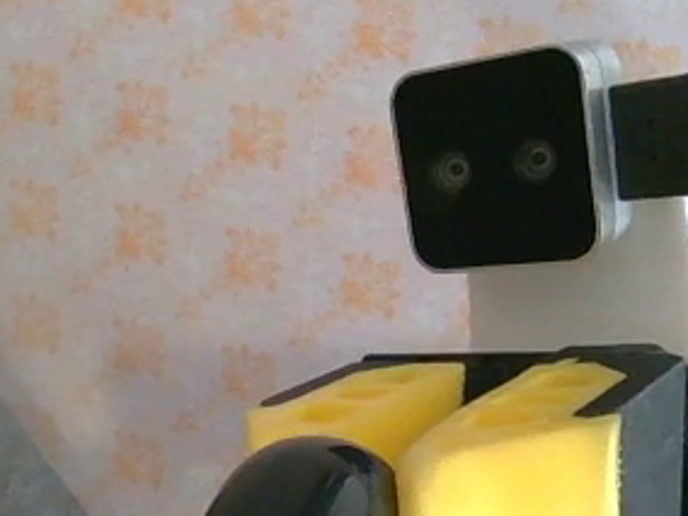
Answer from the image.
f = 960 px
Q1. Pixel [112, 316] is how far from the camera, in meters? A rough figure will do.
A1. About 0.78m

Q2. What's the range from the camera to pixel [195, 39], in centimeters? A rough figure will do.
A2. About 75cm

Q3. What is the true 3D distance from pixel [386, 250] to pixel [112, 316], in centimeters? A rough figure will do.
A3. About 23cm

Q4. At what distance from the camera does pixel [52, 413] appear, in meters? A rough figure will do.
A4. About 0.80m

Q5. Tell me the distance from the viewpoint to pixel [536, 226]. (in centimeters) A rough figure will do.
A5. About 19cm

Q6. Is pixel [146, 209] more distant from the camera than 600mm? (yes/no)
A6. Yes

